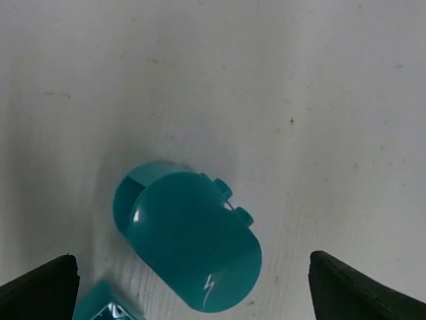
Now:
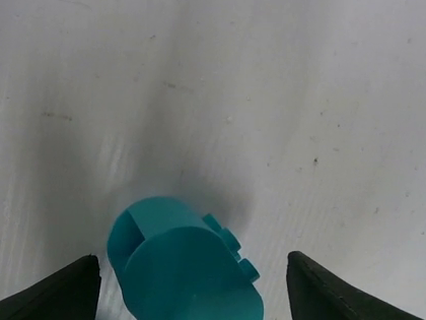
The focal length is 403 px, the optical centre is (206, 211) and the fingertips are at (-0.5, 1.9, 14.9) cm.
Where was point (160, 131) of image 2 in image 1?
[148, 102]
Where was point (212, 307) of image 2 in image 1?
[214, 250]
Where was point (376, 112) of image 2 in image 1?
[340, 73]
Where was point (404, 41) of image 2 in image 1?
[355, 7]
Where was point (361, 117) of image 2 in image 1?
[327, 78]
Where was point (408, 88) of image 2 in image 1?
[365, 50]
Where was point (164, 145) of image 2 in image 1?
[153, 115]
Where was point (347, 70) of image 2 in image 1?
[308, 37]
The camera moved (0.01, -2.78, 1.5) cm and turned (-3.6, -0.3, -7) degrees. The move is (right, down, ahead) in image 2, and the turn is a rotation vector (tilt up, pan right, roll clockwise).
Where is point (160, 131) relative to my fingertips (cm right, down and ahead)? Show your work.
Match in image 1: (148, 102)
Lens distortion: small
Without the rotation = (148, 102) rotated by (3.6, 0.3, 7) degrees = (165, 68)
Disparity in y = 68 - 131 = -63 px
Pixels from centre = 68 - 211 = -143 px
Depth = (focal length * move down - pixels from centre * move ahead) / disparity = (403 * (-2.78) - (-143) * 1.5) / (-63) = (-1120.34 - (-214.5)) / (-63) = -905.84 / (-63) = 14.4 cm
Right of the camera = (x - centre x) * depth / focal length = (160 - 206) * 14.4 / 403 = -1.6 cm
Down from the camera = (y - centre y) * depth / focal length = (131 - 211) * 14.4 / 403 = -2.9 cm
Offset = (right, down, depth) - fingertips = (-1.6, -2.9, 14.4) - (-0.5, 1.9, 14.9) = (-1.1, -4.8, -0.5) cm
Is that point where the fingertips would close? no
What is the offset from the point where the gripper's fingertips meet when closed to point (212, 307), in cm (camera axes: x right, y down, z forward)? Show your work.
Match in image 1: (214, 250)
Lens distortion: small
Without the rotation = (214, 250) rotated by (3.6, 0.3, 7) degrees = (213, 225)
Disparity in y = 225 - 307 = -82 px
Pixels from centre = 225 - 211 = 14 px
Depth = (focal length * move down - pixels from centre * move ahead) / disparity = (403 * (-2.78) - 14 * 1.5) / (-82) = (-1120.34 - 21) / (-82) = -1141.34 / (-82) = 13.9 cm
Right of the camera = (x - centre x) * depth / focal length = (212 - 206) * 13.9 / 403 = 0.2 cm
Down from the camera = (y - centre y) * depth / focal length = (307 - 211) * 13.9 / 403 = 3.3 cm
Offset = (right, down, depth) - fingertips = (0.2, 3.3, 13.9) - (-0.5, 1.9, 14.9) = (0.7, 1.4, -1.0) cm
Is that point where the fingertips would close? yes
